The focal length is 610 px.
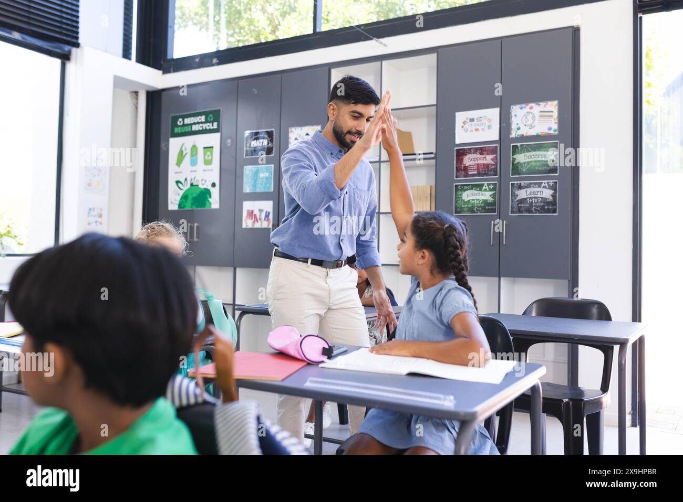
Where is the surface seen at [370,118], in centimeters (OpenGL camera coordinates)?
(11, 51, -236)

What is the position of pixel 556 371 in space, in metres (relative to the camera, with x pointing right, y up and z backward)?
(1.48, -0.83, -4.21)

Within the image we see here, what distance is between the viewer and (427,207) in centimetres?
449

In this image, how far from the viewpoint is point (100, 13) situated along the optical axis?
5488 millimetres

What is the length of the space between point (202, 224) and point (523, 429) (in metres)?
3.23

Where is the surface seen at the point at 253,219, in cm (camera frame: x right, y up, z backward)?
(-74, 27, -516)

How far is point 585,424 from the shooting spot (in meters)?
2.38

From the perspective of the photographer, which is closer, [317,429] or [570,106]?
[317,429]

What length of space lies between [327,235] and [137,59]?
173 inches

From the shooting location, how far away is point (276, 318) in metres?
2.34

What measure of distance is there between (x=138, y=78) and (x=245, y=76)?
1.10 meters

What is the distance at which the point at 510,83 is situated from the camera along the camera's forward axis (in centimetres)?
409

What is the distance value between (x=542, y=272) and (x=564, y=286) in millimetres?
294

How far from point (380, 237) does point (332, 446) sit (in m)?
1.95

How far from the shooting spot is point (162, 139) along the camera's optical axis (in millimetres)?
5762

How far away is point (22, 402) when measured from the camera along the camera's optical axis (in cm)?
419

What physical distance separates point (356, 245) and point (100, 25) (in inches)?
163

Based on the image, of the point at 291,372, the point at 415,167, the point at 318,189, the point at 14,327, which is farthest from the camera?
the point at 415,167

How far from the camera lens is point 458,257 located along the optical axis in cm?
186

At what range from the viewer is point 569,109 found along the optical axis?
3.90 m

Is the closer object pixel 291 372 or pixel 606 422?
pixel 291 372

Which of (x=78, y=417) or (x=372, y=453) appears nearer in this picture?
(x=78, y=417)

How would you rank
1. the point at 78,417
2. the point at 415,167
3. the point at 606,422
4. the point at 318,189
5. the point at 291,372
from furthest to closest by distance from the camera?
the point at 415,167, the point at 606,422, the point at 318,189, the point at 291,372, the point at 78,417
